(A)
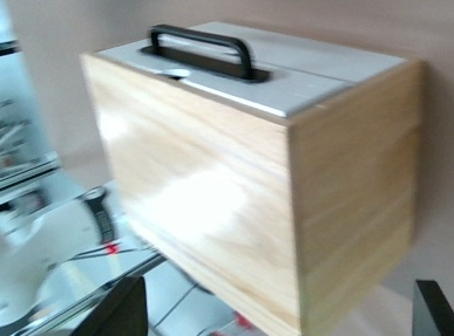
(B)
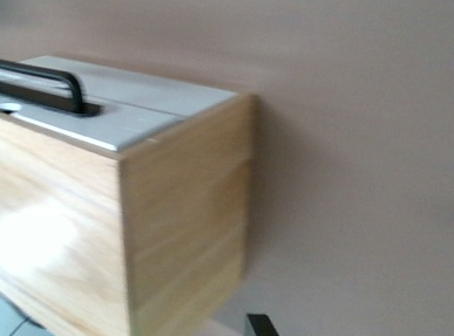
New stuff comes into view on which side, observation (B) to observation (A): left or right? left
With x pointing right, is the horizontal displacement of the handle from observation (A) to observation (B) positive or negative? negative
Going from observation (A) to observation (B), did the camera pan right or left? right
